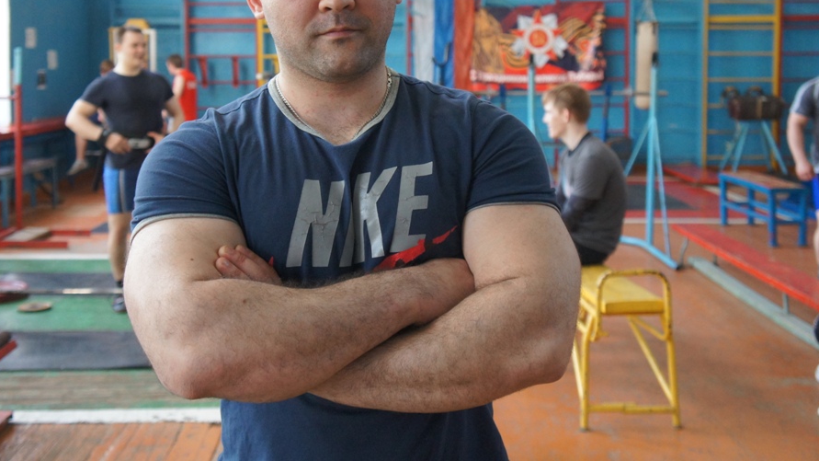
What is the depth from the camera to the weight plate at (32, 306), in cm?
620.2
